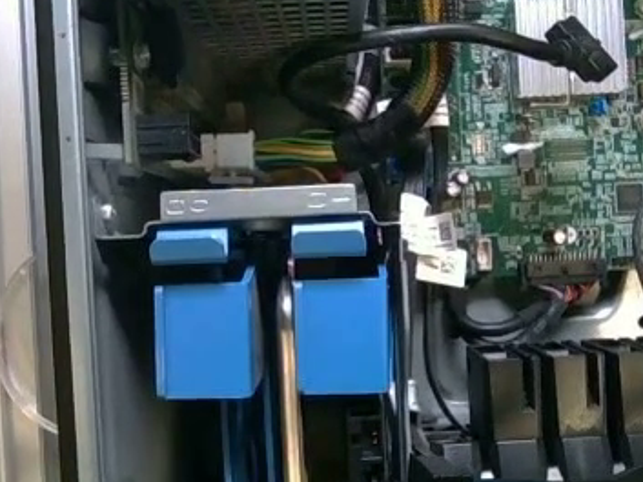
<question>Please report the distance between the lens and point column 294, row 84. Report lengths in meters.</question>
<answer>0.250</answer>
<question>Please report the distance between the lens and point column 53, row 304. Report lengths in meters.</question>
<answer>0.151</answer>
<question>Please report the distance between the lens and point column 425, row 166. Report lengths in meters.</question>
<answer>0.252</answer>
<question>Please report the distance between the lens and point column 636, row 348. Report lengths in meters.</question>
<answer>0.232</answer>
<question>Please report the distance between the lens and point column 13, row 328. Report lengths in meters.</question>
<answer>0.331</answer>
<question>Please report the distance between the lens and point column 385, row 390. Report lengths in meters.</question>
<answer>0.164</answer>
